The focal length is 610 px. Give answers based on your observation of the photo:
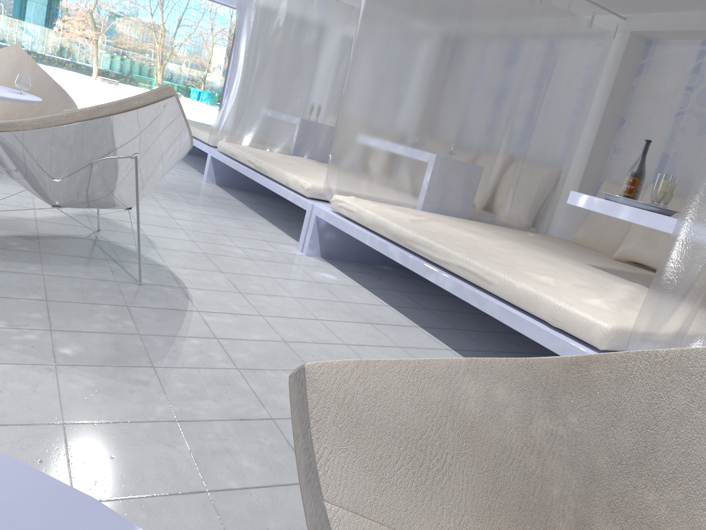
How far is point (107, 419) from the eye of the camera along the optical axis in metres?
1.40

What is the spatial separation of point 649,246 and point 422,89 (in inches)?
65.7

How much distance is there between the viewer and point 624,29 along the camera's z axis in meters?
4.26

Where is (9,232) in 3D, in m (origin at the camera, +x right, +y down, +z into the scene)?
(-1.45, -0.13, 2.57)

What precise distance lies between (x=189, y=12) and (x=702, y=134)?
25.3ft

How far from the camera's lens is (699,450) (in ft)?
2.71

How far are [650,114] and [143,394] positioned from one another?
13.1ft

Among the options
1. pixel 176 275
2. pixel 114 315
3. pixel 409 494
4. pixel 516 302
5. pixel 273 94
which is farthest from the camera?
pixel 273 94

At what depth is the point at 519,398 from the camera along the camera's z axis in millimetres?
910

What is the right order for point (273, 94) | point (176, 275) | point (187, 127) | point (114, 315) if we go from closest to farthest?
point (114, 315)
point (187, 127)
point (176, 275)
point (273, 94)

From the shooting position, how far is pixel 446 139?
12.7 feet

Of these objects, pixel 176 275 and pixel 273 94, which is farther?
pixel 273 94

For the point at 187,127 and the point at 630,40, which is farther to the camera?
the point at 630,40

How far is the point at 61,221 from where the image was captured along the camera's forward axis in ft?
9.67

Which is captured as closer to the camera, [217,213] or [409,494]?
[409,494]

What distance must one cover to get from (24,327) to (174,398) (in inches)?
21.2

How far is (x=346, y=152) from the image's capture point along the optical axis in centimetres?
359

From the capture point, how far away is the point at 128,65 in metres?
9.06

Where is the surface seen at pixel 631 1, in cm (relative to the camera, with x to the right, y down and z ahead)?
(181, -171, 397)

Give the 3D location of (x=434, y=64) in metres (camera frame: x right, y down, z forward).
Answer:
(0.49, -1.20, 3.67)

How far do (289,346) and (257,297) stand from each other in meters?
0.50

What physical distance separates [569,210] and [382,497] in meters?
4.13

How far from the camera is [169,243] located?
3063 millimetres
